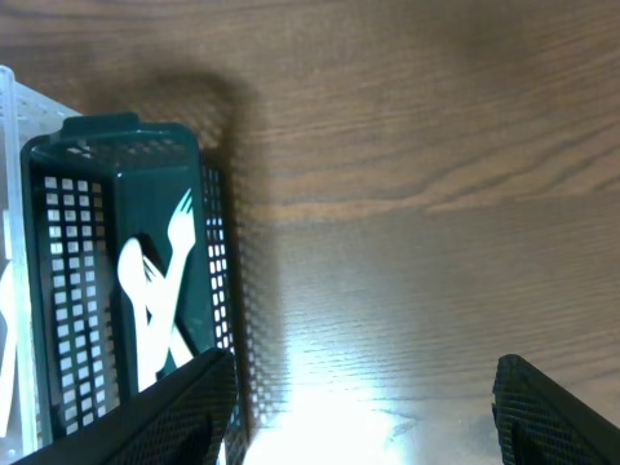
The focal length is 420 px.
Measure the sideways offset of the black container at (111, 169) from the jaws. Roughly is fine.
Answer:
Best guess: 22 cm to the left.
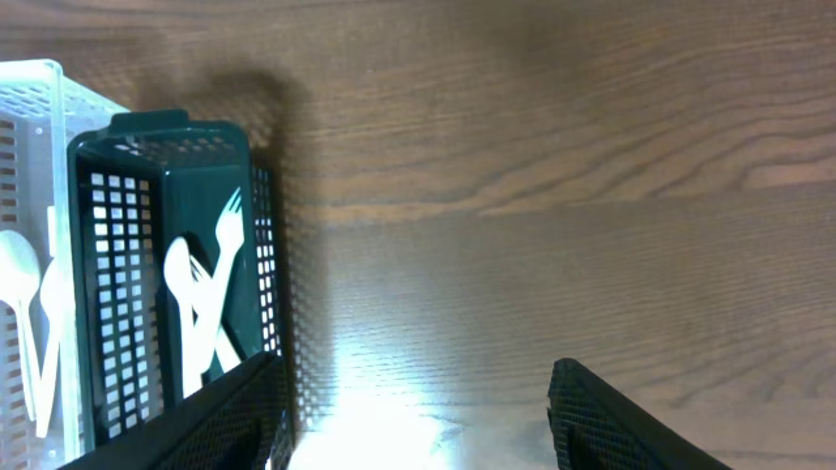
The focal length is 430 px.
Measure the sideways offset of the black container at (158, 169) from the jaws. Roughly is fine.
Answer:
Best guess: 22 cm to the left.
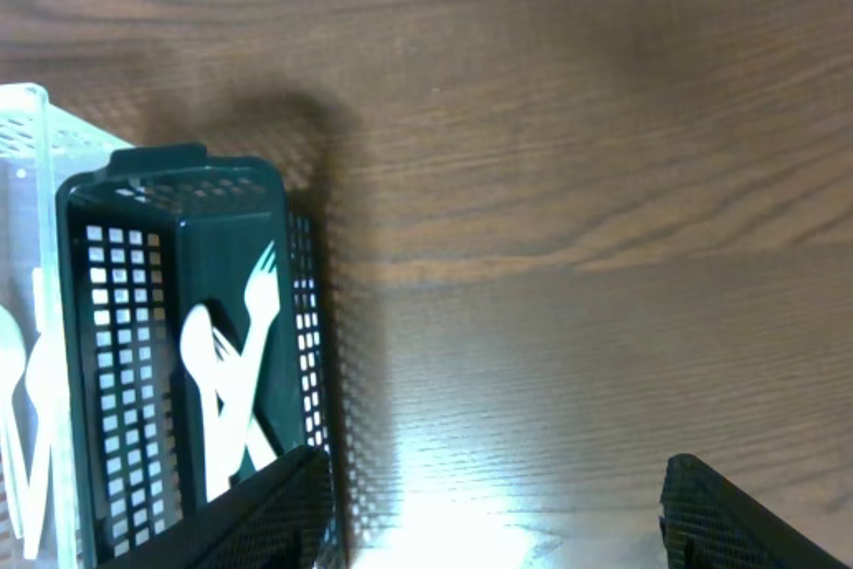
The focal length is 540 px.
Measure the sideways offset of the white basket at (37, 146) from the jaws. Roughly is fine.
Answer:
Best guess: 25 cm to the left.
